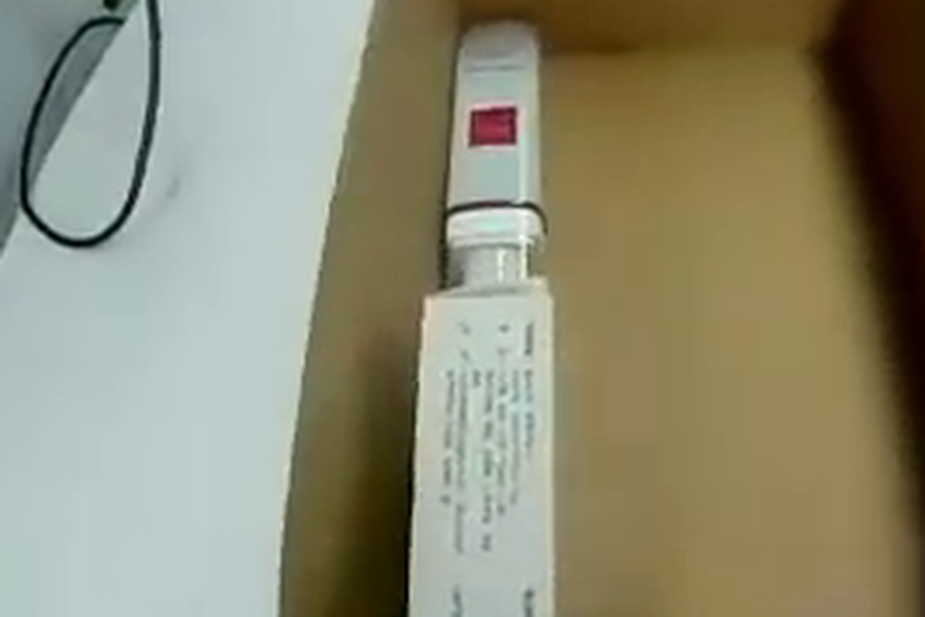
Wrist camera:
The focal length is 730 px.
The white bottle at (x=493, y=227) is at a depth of 20 centimeters.
